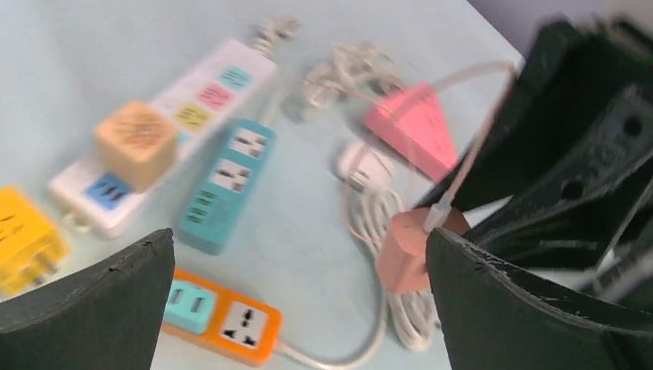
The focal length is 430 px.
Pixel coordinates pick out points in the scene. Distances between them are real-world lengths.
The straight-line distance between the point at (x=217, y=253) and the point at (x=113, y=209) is 11 centimetres.
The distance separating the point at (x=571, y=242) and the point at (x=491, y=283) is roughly 14 centimetres.
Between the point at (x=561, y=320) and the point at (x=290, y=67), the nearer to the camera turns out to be the point at (x=561, y=320).
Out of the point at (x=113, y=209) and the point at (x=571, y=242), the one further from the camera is the point at (x=113, y=209).
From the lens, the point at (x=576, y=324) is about 7 centimetres away.
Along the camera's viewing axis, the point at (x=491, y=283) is 10 centimetres out.
